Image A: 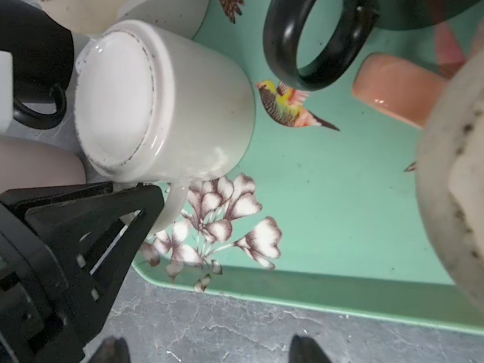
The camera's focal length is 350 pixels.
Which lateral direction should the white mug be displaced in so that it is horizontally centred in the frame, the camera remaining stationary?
Right
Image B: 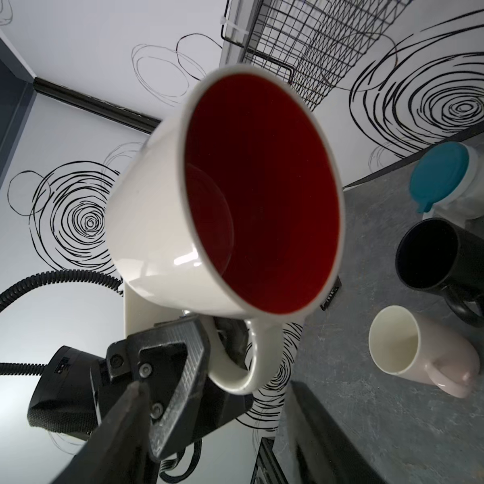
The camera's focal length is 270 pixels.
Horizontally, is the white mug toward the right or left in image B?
Right
